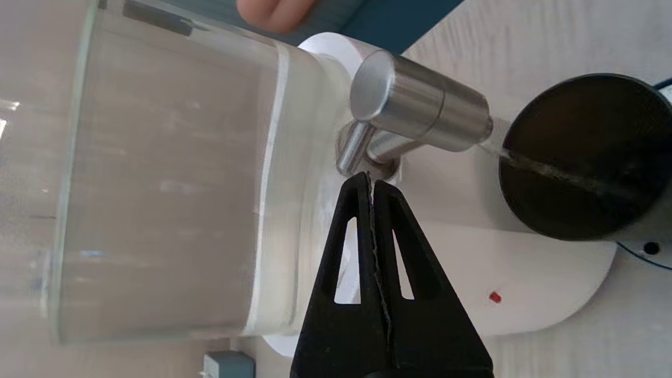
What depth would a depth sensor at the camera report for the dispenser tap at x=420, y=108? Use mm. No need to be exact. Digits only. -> 132
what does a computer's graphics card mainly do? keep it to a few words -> renders images for the display
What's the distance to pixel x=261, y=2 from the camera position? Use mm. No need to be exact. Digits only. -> 1070
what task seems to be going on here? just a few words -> filling a cup from a dispenser
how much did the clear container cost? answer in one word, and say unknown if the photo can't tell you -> unknown
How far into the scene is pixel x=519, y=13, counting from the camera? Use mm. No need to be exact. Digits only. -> 406
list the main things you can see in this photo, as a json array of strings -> ["clear container", "metal tap", "dark cup", "black gripper", "white base", "stream of liquid"]
